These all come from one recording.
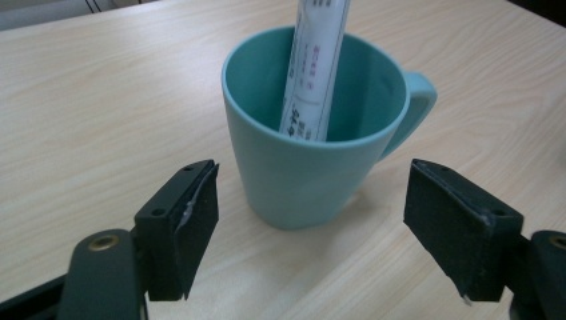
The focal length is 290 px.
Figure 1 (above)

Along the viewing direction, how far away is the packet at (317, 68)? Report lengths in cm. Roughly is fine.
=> 13
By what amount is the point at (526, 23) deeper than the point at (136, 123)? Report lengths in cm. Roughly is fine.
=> 17
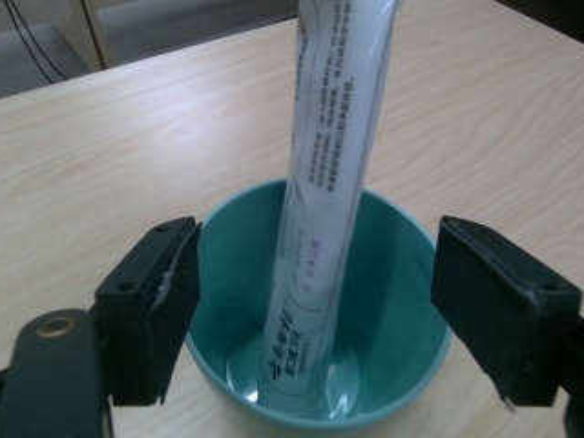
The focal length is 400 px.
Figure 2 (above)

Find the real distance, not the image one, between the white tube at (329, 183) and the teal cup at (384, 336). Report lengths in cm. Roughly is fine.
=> 9
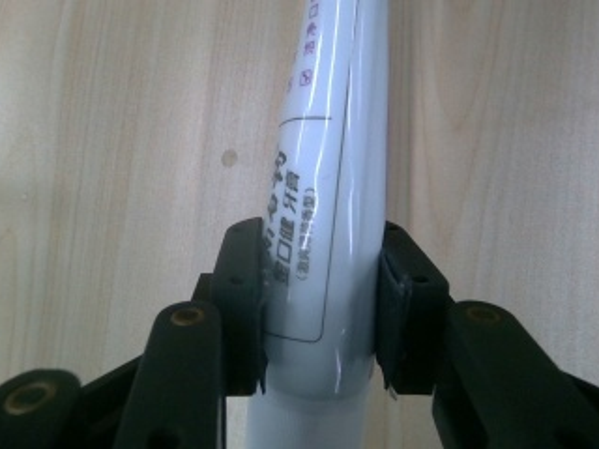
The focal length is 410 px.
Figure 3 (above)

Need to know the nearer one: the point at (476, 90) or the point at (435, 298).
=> point at (435, 298)
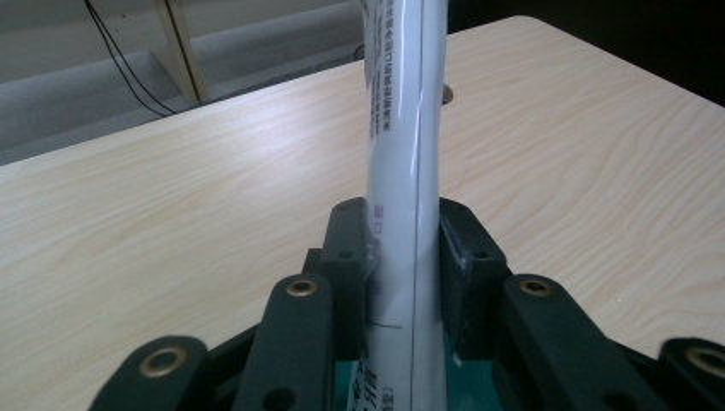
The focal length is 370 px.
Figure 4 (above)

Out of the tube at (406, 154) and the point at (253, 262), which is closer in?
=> tube at (406, 154)
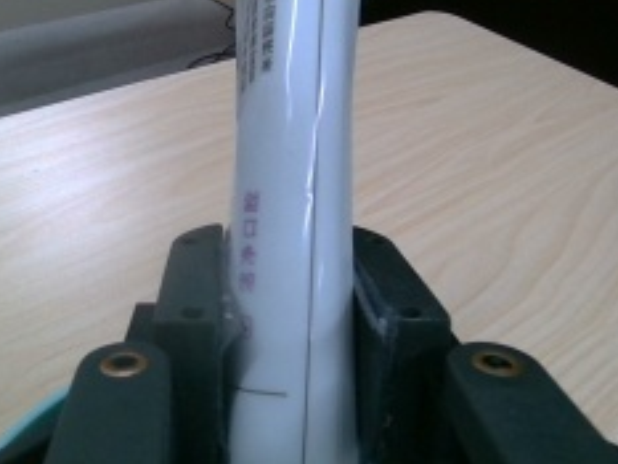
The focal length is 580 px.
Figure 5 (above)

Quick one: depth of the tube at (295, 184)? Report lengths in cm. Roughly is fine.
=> 8
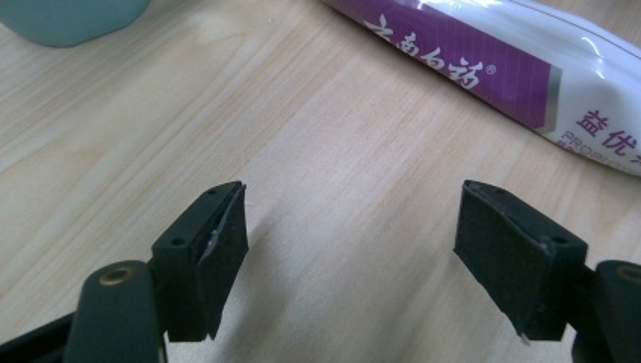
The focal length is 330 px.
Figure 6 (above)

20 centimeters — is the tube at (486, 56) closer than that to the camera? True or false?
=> true
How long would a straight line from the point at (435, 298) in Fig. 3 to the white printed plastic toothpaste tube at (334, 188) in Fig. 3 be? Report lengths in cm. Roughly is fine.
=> 3
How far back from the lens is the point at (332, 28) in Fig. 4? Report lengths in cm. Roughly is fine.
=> 196
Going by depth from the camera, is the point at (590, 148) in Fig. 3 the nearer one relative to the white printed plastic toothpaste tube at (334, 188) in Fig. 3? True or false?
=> false
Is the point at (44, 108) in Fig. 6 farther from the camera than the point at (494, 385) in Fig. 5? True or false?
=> true
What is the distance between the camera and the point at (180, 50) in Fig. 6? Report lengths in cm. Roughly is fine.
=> 15
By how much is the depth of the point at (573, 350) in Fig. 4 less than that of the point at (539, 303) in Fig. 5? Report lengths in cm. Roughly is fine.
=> 23
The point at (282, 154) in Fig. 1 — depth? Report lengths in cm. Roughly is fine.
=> 12
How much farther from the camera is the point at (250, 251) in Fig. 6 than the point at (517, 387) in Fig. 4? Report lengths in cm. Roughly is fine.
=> 5
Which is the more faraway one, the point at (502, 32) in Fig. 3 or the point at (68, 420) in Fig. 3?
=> point at (502, 32) in Fig. 3
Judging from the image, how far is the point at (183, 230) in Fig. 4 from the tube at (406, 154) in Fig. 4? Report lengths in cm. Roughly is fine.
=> 21
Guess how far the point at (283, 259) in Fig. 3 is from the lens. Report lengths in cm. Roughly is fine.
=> 9
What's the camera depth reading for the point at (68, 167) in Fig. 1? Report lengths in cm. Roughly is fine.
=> 21
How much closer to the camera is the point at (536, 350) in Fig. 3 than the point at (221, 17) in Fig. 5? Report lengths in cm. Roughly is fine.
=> 212
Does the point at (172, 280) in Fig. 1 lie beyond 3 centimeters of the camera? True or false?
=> true
